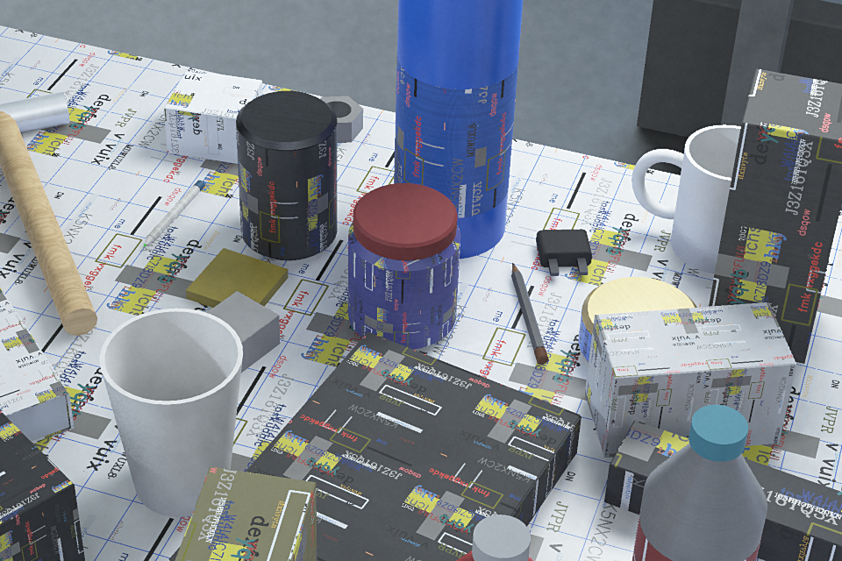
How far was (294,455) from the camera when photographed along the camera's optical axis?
1.121 meters

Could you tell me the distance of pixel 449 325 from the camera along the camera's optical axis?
1256mm

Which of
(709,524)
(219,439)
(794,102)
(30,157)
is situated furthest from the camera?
(30,157)

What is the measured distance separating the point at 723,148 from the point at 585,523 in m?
0.353

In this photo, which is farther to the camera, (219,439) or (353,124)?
(353,124)

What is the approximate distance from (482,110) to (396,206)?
0.098m

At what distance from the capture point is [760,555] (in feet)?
3.640

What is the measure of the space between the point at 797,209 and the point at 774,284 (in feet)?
0.220

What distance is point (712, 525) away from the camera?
37.03 inches

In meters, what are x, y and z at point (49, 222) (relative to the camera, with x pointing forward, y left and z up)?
(1.314, 0.279, 0.044)

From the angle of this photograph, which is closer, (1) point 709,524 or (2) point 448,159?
(1) point 709,524

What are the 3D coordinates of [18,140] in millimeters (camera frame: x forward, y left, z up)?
(1395, 320, 111)

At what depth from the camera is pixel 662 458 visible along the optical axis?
3.698 feet

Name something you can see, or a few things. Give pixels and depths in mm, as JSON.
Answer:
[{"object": "plug", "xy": [564, 250], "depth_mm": 1323}, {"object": "box", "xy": [207, 115], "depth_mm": 1393}]

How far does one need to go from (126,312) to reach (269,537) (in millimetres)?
418

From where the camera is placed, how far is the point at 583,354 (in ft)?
4.090

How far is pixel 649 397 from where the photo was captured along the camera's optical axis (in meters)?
1.145

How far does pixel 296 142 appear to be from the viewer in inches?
49.48
